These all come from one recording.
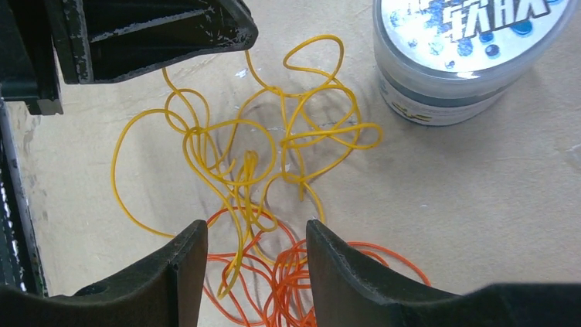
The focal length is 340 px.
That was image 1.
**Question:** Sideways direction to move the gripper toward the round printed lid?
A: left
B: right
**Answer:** B: right

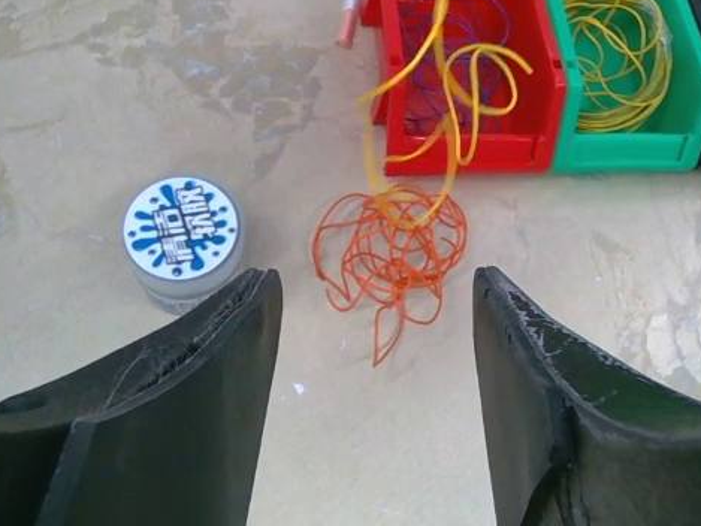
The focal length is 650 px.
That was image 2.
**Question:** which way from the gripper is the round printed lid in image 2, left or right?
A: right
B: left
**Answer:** B: left

